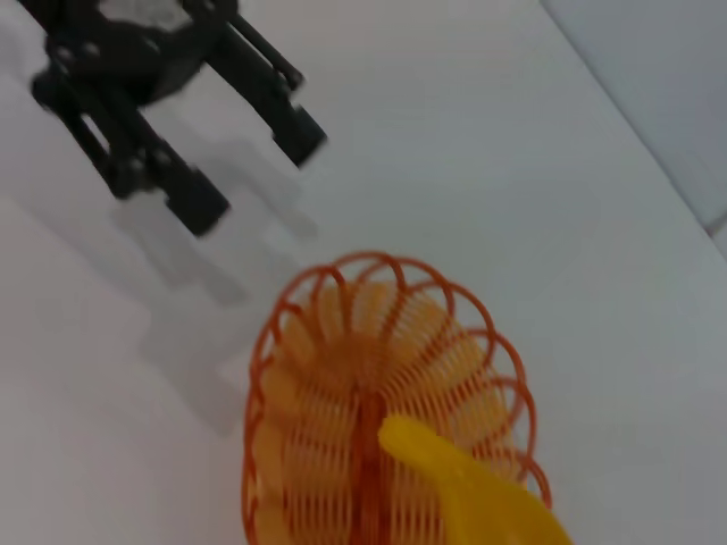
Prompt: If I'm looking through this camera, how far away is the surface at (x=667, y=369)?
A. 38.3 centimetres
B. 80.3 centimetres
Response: A.

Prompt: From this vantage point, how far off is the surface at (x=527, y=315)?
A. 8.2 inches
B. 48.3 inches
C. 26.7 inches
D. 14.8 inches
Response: D.

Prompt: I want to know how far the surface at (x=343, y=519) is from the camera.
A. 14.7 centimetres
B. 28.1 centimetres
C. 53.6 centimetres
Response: B.

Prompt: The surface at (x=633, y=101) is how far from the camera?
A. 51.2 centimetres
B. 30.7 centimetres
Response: A.

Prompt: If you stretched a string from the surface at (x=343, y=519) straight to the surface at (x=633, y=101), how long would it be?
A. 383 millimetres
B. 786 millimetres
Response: A.

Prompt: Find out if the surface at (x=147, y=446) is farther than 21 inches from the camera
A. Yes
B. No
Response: B.

